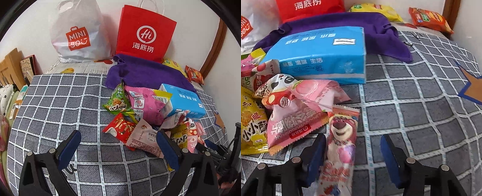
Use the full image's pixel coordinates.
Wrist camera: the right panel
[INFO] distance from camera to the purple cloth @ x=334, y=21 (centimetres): 32.9
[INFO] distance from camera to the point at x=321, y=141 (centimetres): 9.2
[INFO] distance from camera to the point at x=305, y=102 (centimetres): 11.0
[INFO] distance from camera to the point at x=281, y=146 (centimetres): 9.6
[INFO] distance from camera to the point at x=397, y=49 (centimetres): 20.4
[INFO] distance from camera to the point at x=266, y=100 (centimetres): 10.5
